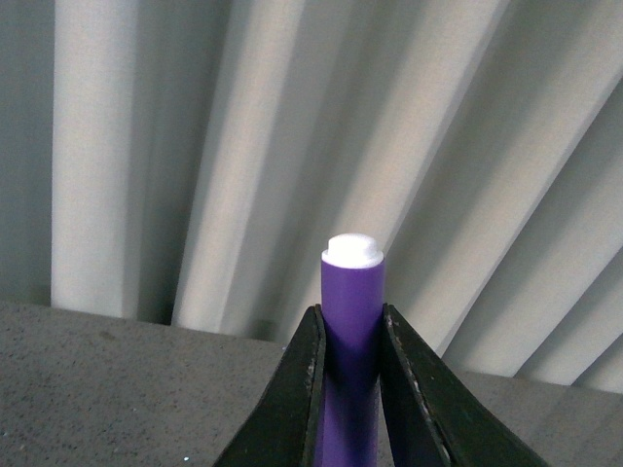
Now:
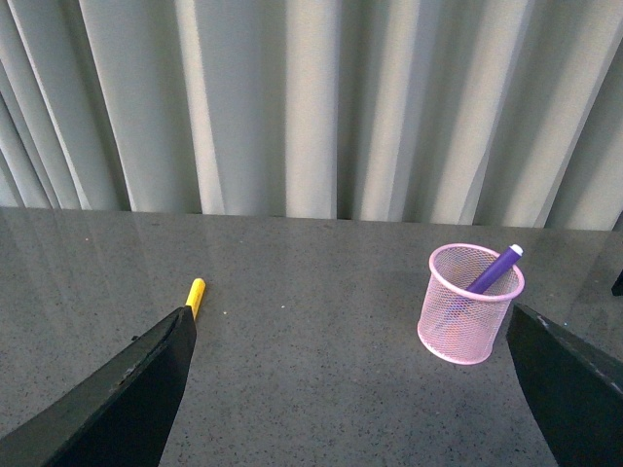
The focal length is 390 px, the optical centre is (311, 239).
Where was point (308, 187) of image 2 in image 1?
[80, 263]
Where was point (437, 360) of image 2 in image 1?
out of view
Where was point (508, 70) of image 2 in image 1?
[429, 144]
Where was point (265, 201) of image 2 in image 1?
[6, 271]
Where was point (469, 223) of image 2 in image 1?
hidden
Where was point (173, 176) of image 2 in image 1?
out of view
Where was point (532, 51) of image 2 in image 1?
[460, 126]
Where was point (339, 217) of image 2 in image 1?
[144, 317]
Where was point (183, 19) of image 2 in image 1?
out of view
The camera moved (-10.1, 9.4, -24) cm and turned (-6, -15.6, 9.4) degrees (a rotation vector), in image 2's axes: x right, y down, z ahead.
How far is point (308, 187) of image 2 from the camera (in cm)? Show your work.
In image 1: (80, 263)
Lens distortion: small
Without the rotation = (80, 263) rotated by (6, 15.6, -9.4) degrees = (209, 247)
Disparity in x = 209 - 308 = -99 px
Pixels from centre = 209 - 311 = -102 px
Depth = (focal length * move right - pixels from centre * move ahead) / disparity = (390 * (-10.1) - (-102) * (-24)) / (-99) = (-3939 - 2448) / (-99) = -6387 / (-99) = 64.5 cm
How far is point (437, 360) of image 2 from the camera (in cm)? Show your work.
In image 1: out of view, so can't triangulate
Depth ≈ 40.9 cm
